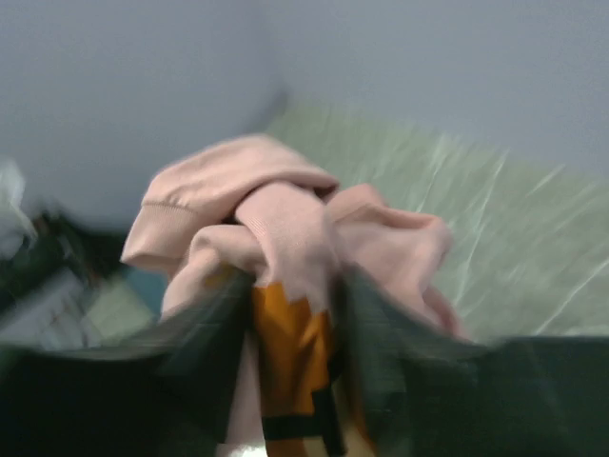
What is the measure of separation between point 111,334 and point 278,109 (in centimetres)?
66.9

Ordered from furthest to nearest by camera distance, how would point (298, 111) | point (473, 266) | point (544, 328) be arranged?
point (298, 111) → point (473, 266) → point (544, 328)

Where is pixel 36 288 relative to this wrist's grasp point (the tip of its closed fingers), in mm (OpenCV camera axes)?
(-296, 50, 255)

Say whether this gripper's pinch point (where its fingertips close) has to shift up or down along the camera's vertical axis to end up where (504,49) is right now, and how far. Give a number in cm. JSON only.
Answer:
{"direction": "up", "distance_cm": 26.9}

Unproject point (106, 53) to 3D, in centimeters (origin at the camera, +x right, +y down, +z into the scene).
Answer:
(-37.7, -31.6, 67.6)

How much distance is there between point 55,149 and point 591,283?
0.901 metres

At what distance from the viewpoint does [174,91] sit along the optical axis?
804 millimetres

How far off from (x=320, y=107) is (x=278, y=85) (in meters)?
0.134

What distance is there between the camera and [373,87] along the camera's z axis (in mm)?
733

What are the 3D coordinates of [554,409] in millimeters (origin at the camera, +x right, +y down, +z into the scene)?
(20, 15, 30)

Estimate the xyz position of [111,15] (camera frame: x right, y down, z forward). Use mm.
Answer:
(-359, -378, 663)

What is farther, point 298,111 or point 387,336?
point 298,111

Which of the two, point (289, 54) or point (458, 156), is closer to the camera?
point (458, 156)

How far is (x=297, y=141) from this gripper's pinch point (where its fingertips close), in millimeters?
794

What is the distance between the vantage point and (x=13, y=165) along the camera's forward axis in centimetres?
62.8

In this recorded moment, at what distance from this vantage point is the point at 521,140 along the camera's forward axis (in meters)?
0.615

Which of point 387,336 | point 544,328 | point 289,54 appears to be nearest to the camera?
point 387,336

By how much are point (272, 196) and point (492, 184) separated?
0.649 metres

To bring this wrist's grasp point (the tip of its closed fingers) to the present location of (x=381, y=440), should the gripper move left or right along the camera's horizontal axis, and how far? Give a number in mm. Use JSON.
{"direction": "right", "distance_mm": 21}

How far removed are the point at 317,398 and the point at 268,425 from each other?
0.66 inches

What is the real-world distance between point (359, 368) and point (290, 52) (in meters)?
0.831

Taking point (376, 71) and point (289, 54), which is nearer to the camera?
point (376, 71)

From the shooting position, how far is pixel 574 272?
21.36 inches

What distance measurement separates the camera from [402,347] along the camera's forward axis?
0.069 meters

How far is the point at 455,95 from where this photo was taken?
632 mm

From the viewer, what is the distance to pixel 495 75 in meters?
0.561

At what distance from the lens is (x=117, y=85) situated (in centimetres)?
71.1
